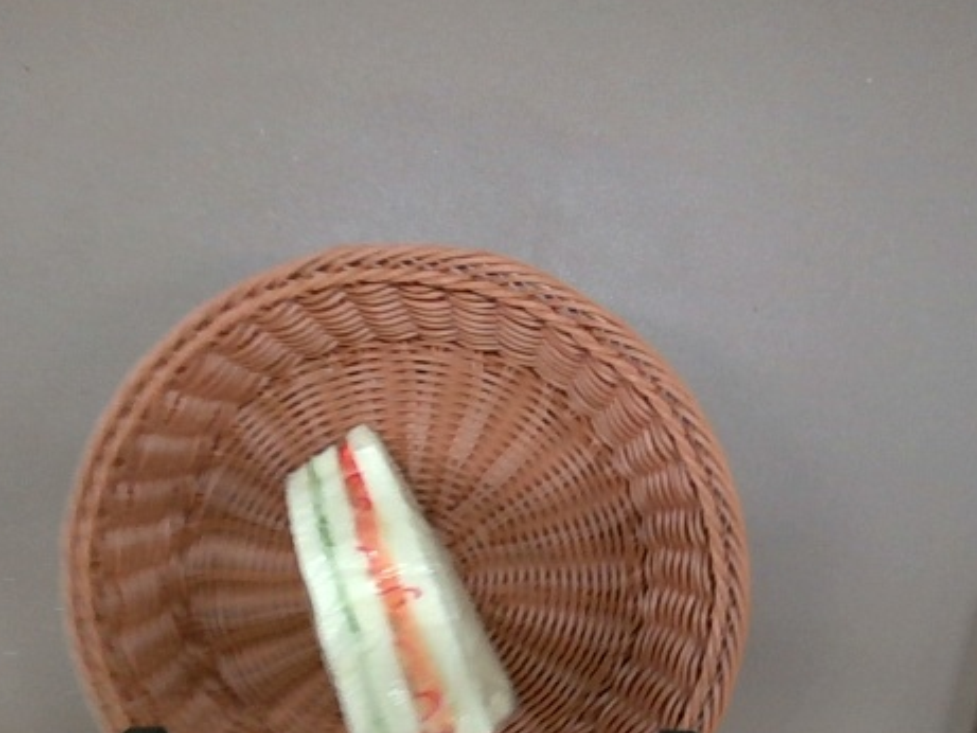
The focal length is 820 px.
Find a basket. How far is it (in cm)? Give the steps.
Pixel: (562, 458)
Endpoints: (66, 578), (747, 578)
Span in the image = 747 − 66 = 681 px
Physical span ≈ 28.9 cm
Distance = focal length × physical span / span in the image = 820 × 28.9 / 681 = 34.8 cm
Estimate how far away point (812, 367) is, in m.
0.388
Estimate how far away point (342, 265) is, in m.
0.329
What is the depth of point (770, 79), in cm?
37.1
